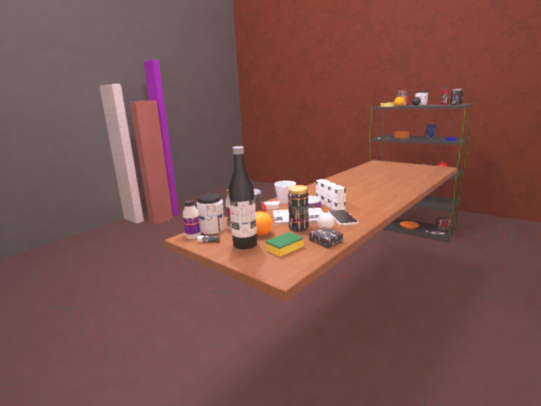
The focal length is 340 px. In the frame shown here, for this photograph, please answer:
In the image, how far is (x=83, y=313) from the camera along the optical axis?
1.939 meters

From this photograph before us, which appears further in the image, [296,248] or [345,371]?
[345,371]

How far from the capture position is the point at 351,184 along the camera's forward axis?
5.456 feet

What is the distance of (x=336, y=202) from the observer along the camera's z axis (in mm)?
1290

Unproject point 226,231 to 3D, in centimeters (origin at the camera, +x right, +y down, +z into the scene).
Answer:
(-15.0, 9.7, 115.4)

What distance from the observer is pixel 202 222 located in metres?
1.117

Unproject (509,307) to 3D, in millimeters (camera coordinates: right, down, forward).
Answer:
(1296, 566, 1821)

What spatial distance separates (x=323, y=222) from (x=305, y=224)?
59mm

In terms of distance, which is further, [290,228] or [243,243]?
[290,228]

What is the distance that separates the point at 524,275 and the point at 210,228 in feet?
6.880

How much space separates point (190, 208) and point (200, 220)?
0.060 m

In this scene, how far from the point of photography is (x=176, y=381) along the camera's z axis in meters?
1.442

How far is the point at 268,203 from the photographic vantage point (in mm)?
1358

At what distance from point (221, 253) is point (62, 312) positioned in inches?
59.87

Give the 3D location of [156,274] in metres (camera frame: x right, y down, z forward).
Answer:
(-0.791, 0.497, 2.336)

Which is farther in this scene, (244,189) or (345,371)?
(345,371)

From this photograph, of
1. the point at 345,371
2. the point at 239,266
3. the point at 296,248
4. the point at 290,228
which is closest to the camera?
the point at 239,266

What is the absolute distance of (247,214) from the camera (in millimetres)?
979

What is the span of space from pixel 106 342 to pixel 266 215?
1.209m

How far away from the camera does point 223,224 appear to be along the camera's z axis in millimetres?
1147

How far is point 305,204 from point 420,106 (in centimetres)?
184.9

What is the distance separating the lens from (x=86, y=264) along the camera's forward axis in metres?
2.531

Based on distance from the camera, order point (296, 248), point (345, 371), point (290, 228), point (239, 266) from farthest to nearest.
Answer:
point (345, 371)
point (290, 228)
point (296, 248)
point (239, 266)
